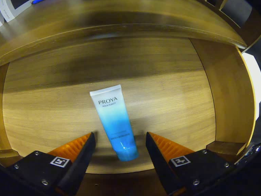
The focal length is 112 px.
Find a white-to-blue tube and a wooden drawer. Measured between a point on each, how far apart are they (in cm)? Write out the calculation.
White-to-blue tube: at (115, 121), depth ≈ 12.8 cm
Wooden drawer: at (41, 104), depth ≈ 14.9 cm
Offset across the image ≈ 12.3 cm
Depth offset = 14.9 - 12.8 = 2.1 cm
Straight-line distance = √(offset across the image² + depth offset²) = √(12.3² + 2.1²) = 12.5 cm
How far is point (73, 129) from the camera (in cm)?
14.3
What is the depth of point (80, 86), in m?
0.159
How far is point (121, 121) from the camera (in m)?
0.130
